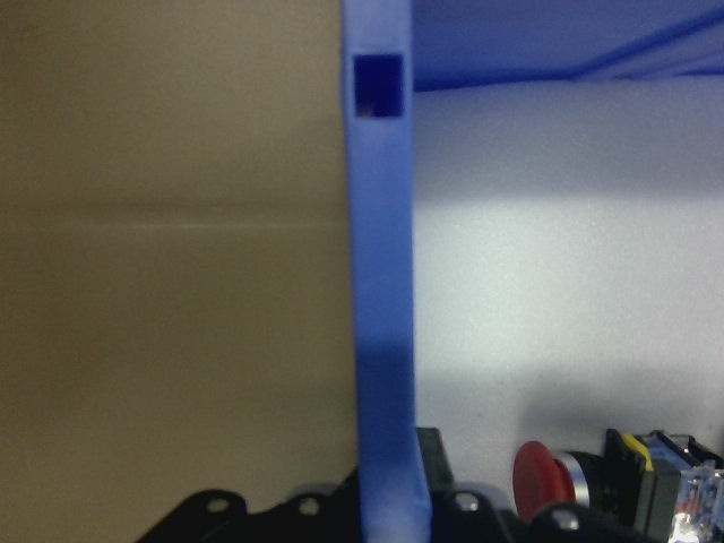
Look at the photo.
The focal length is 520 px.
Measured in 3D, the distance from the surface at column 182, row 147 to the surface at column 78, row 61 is 0.055 meters.
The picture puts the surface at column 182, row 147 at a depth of 0.230 meters.
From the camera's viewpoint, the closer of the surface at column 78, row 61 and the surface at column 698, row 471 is the surface at column 698, row 471.
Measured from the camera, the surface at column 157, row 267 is 0.239 meters away.
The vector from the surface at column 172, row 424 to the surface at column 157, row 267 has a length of 0.077 meters.
